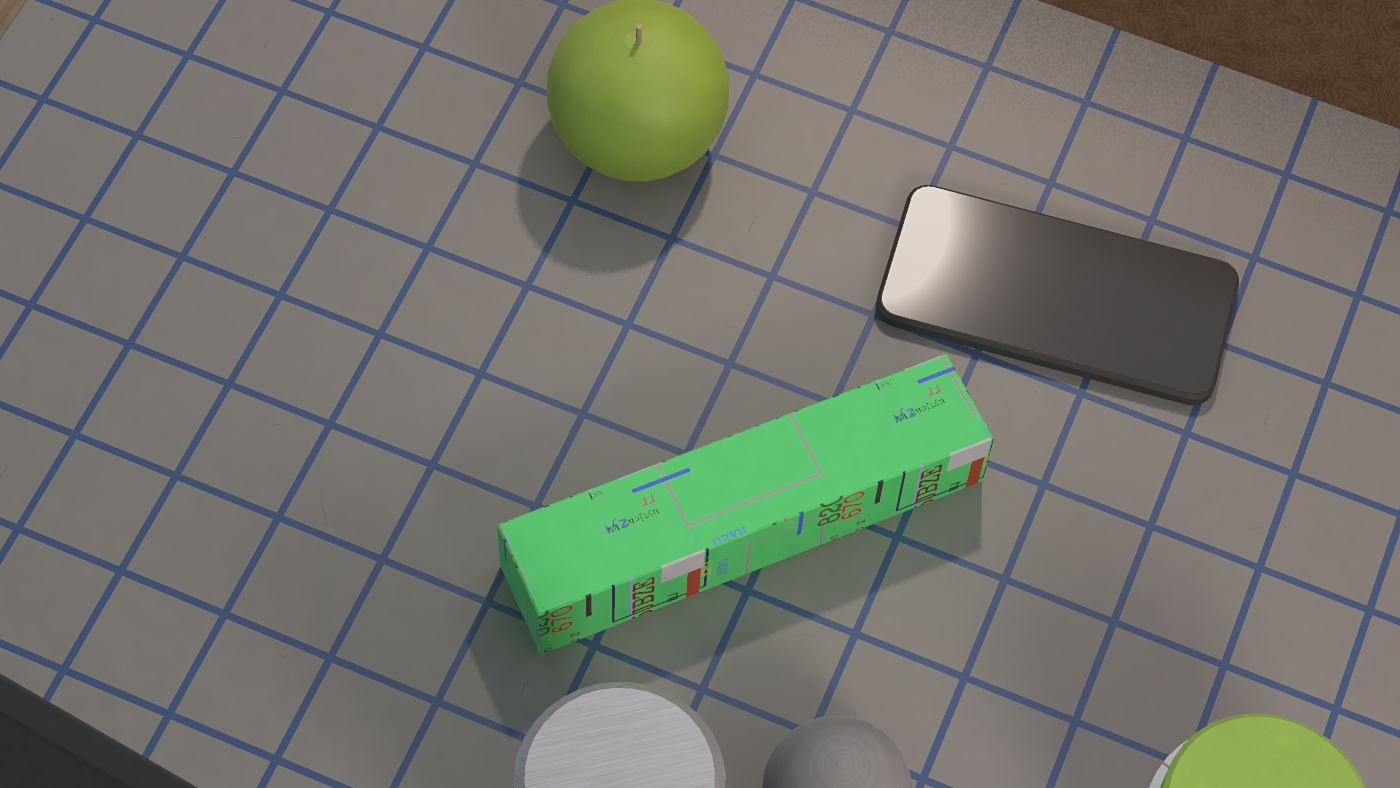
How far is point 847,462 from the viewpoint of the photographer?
111.6cm

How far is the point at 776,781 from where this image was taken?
104.6cm

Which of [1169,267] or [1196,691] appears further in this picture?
[1169,267]

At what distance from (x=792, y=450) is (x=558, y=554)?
103 mm

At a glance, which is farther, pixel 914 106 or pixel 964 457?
pixel 914 106

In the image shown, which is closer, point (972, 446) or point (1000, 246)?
point (972, 446)

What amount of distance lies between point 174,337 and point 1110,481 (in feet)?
1.292

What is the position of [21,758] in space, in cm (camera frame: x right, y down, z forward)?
(-14.7, 7.9, 61.0)

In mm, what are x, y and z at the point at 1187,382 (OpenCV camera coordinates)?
(203, -5, 1173)

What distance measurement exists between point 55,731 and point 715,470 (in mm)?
546

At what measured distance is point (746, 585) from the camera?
1.132 metres

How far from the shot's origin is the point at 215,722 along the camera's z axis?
1097mm

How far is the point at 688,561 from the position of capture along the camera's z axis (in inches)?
43.22

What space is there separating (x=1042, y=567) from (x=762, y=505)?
0.122m

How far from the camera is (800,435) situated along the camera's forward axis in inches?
44.14

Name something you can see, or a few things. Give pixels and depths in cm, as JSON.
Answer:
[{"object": "box", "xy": [743, 502], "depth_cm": 110.6}]

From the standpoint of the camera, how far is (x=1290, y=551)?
3.762ft

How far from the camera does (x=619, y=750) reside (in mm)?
980
